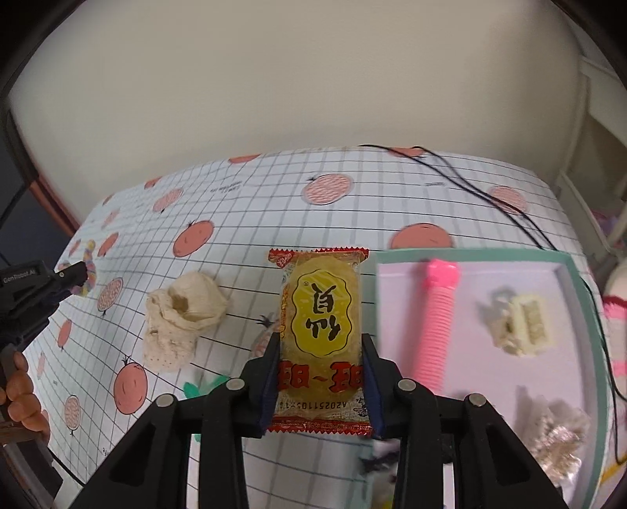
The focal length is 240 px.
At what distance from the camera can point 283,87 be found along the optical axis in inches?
12.78

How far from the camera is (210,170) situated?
409mm

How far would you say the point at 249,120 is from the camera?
1.276ft

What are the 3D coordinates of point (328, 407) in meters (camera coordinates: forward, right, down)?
(0.092, 0.005, 0.056)

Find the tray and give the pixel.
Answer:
[584,313]

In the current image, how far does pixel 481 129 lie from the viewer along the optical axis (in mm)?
295

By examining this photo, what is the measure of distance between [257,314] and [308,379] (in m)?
0.132

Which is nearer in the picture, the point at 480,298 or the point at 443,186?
the point at 480,298

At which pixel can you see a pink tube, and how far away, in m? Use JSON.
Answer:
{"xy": [433, 325], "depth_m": 0.156}

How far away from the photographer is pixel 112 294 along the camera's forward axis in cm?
27.8

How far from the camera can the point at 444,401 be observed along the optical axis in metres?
0.070

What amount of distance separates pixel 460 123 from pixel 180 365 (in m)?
0.527

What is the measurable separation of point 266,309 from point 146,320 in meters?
0.164

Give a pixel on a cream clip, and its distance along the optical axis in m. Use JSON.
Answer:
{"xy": [521, 325], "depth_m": 0.134}

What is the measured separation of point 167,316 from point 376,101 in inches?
16.68

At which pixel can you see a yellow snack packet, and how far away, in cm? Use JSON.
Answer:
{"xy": [320, 313], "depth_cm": 10.9}

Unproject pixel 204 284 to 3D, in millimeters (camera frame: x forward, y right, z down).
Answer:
(212, -108, 8)

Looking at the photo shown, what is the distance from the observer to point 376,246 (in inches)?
9.33

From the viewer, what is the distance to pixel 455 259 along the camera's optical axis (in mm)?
189

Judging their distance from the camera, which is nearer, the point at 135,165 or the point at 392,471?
the point at 392,471

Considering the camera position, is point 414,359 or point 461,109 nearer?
point 414,359
